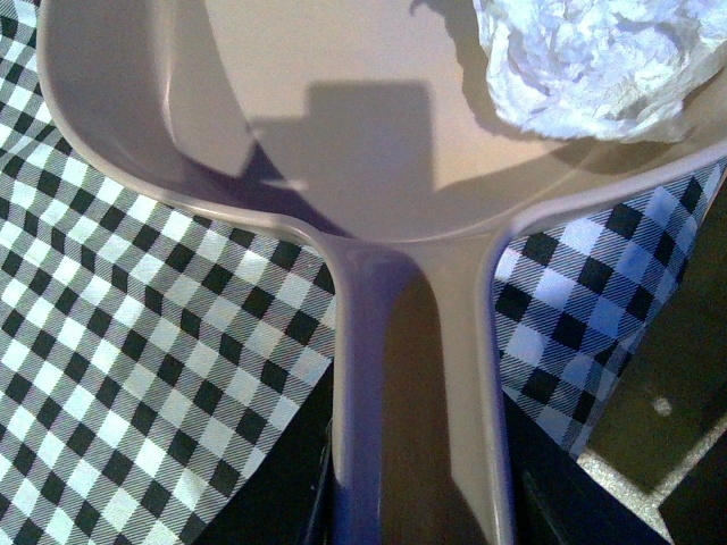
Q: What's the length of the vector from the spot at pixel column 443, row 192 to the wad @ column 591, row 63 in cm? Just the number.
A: 5.5
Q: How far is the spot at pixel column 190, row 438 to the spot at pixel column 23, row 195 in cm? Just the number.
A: 15.1
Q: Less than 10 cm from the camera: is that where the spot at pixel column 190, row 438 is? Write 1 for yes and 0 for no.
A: 0
